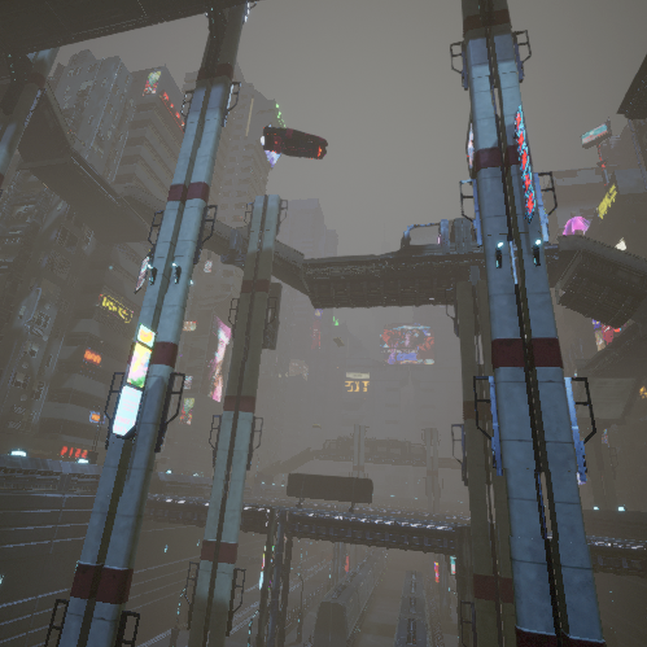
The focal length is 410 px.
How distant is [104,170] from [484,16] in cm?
4468

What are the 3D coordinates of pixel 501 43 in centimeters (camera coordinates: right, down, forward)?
(870, -1383, 2117)

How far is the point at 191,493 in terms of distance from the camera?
145 ft

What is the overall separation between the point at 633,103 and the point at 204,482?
52.7 m

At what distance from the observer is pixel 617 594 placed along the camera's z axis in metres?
35.5

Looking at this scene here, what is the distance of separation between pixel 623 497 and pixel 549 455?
199ft

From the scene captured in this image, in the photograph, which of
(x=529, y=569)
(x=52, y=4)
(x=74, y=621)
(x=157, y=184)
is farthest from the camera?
(x=157, y=184)

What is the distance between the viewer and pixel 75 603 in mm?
14752

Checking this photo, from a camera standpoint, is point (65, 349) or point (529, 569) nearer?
point (529, 569)

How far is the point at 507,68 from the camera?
20.5 meters

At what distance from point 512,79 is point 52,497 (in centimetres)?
3589

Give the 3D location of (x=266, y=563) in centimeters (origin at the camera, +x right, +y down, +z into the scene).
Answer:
(-437, 1797, 3061)

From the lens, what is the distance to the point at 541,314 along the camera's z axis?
15.6m

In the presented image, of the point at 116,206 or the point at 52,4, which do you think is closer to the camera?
the point at 52,4

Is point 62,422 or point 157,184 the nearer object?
point 62,422

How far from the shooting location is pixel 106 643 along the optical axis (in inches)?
554

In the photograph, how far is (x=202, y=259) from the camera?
76850 mm

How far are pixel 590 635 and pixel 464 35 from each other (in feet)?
84.9

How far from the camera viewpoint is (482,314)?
26.9 meters

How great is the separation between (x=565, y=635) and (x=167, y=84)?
6895 cm

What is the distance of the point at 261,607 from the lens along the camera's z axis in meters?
29.5

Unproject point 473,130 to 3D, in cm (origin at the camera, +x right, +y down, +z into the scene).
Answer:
(688, -892, 1970)

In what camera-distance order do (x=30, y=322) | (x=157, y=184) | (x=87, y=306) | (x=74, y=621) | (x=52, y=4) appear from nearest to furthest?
(x=74, y=621) → (x=52, y=4) → (x=30, y=322) → (x=87, y=306) → (x=157, y=184)
